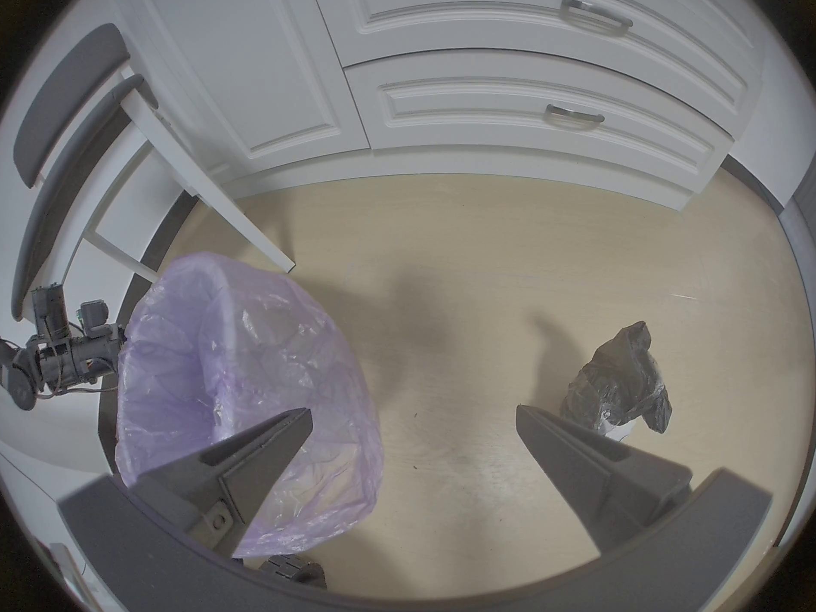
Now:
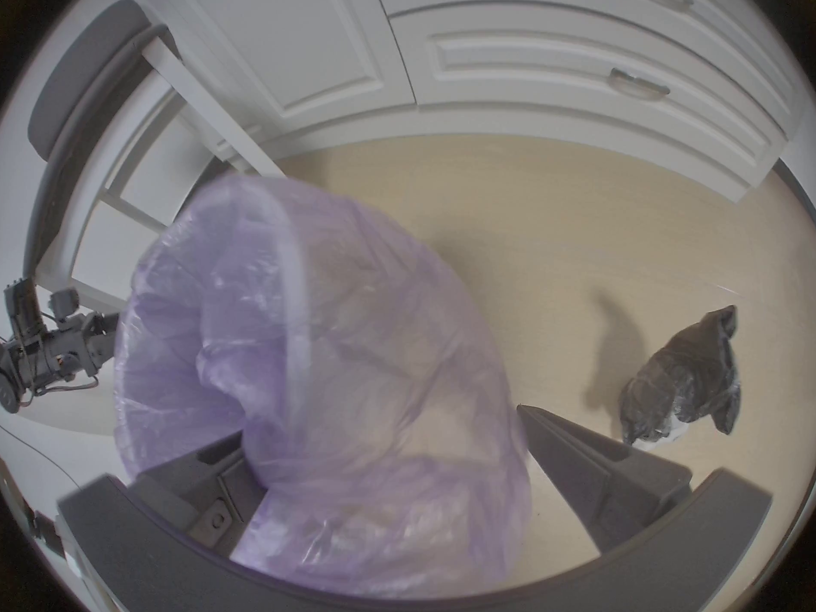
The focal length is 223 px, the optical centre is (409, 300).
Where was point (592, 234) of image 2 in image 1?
[529, 262]
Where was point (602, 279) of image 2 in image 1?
[539, 302]
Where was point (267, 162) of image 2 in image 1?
[232, 210]
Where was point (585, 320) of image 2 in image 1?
[523, 341]
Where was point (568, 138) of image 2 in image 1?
[509, 173]
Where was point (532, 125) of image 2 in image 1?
[475, 164]
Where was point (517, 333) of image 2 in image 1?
[461, 357]
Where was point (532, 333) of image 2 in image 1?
[475, 356]
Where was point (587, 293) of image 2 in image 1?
[524, 316]
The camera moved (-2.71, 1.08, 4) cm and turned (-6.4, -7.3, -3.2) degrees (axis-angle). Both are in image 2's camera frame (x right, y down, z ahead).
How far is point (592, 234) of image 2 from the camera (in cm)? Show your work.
In image 1: (529, 262)
Lens distortion: too large to triangulate
Estimated depth ≈ 27.1 cm
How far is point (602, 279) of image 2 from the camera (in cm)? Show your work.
In image 1: (539, 302)
Lens distortion: too large to triangulate
Estimated depth ≈ 25.0 cm
